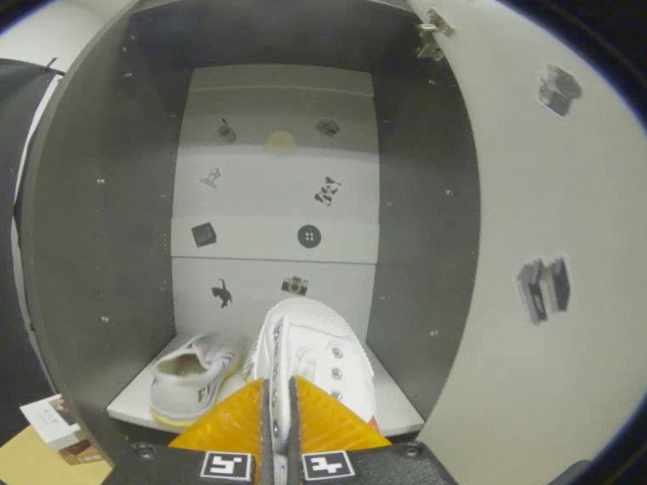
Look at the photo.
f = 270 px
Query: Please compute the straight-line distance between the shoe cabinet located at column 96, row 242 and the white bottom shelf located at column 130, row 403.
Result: about 210 millimetres
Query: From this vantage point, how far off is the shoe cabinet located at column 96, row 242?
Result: about 202 millimetres
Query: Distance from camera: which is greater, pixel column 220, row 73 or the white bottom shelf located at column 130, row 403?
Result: pixel column 220, row 73
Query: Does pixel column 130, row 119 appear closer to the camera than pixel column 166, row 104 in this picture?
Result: yep
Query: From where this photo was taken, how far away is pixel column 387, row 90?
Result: about 389 millimetres
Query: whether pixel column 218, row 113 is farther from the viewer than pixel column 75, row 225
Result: yep
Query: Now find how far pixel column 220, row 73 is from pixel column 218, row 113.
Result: about 123 millimetres
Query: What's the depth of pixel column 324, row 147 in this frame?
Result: about 444 millimetres
